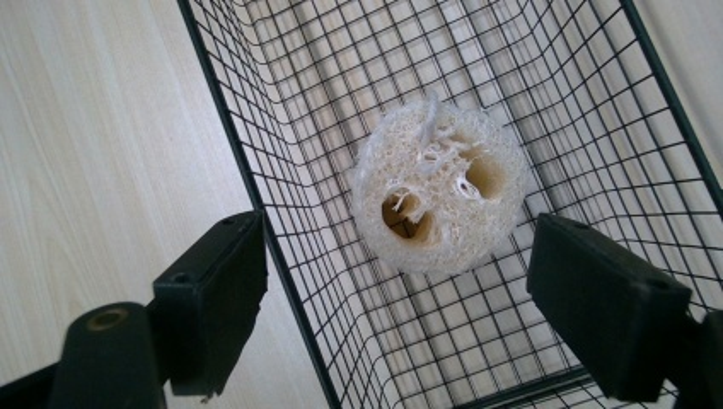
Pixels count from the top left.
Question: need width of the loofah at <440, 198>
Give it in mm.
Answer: 60 millimeters

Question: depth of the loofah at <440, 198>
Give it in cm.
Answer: 13.0 centimeters

